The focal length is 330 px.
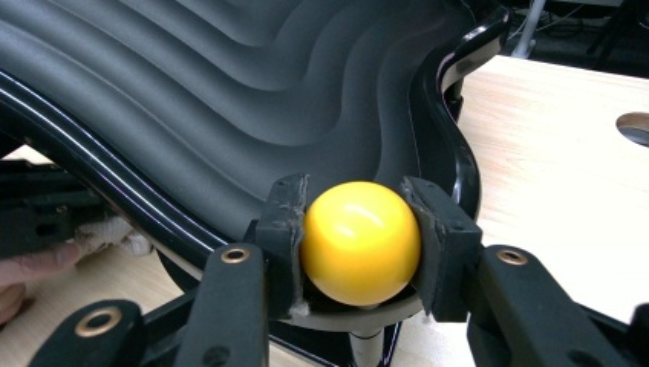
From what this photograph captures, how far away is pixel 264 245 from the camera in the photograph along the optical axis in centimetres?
7.4

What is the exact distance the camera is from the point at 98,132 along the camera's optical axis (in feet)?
0.404

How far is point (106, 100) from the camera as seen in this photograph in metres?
0.128

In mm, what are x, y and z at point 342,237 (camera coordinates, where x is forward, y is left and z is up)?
(79, -4, -13)

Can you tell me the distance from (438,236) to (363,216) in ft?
0.059

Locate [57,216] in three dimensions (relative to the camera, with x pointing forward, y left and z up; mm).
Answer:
(184, 148, -19)

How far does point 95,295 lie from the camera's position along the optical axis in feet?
0.766

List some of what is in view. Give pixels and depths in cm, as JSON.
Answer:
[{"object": "yellow ball", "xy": [362, 242], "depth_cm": 7.8}]

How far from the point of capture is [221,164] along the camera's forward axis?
12.6 cm

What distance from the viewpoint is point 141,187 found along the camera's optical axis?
0.343ft

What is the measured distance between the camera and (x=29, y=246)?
0.181 m

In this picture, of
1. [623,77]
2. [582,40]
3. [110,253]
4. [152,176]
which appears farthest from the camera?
[582,40]

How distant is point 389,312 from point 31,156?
1.364 feet

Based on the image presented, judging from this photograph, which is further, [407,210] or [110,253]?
[110,253]

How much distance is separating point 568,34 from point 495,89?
168.1 centimetres

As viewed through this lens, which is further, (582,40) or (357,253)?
(582,40)

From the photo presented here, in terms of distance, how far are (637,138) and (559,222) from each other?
15.0 cm

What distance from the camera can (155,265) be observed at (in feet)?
0.801
